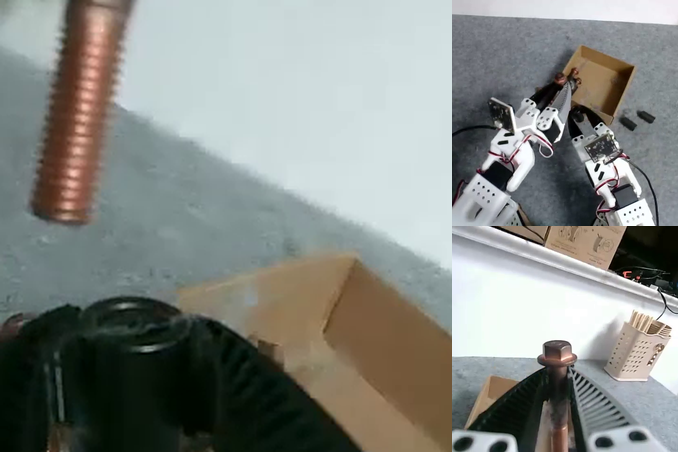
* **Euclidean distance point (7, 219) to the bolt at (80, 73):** 0.29 m
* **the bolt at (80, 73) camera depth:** 0.10 m
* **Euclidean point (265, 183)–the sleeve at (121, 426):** 0.41 m
